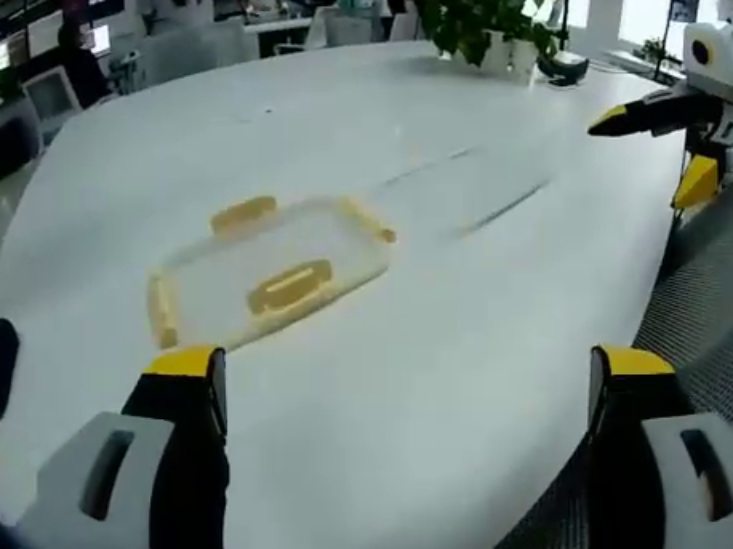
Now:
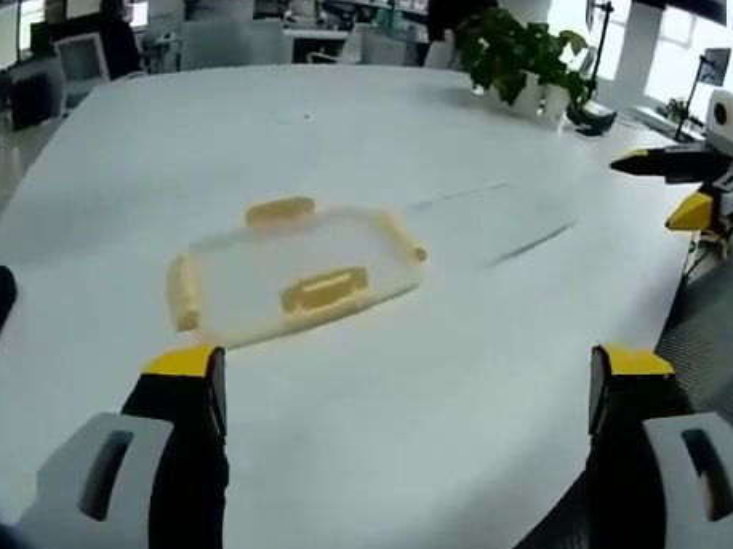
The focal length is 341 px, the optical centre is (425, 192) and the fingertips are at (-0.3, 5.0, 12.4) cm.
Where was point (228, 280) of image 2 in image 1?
[200, 291]
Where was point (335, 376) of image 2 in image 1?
[312, 372]
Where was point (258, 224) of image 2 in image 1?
[224, 230]
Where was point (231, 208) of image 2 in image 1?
[199, 218]
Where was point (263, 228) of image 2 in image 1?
[229, 233]
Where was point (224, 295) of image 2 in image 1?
[197, 307]
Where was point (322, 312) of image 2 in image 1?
[292, 310]
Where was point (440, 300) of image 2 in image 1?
[413, 279]
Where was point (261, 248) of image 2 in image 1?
[228, 254]
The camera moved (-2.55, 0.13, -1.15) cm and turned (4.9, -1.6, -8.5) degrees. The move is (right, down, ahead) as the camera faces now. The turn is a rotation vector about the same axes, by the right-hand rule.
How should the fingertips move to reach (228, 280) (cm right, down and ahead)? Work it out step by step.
Match in image 1: (200, 291)
Lens distortion: too large to triangulate
Depth by eye ≈ 21.7 cm
Right of the camera ≈ -14.7 cm
Down from the camera ≈ 6.6 cm
Offset = (right, down, depth) - fingertips = (-14.7, 6.6, 21.7) - (-0.3, 5.0, 12.4) = (-14.4, 1.6, 9.3) cm
Between the fingers? no
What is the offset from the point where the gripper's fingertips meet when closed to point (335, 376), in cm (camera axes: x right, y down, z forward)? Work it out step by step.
Match in image 1: (312, 372)
Lens distortion: too large to triangulate
Depth by eye ≈ 17.5 cm
Right of the camera ≈ -5.3 cm
Down from the camera ≈ 10.9 cm
Offset = (right, down, depth) - fingertips = (-5.3, 10.9, 17.5) - (-0.3, 5.0, 12.4) = (-5.0, 5.9, 5.1) cm
Between the fingers? no
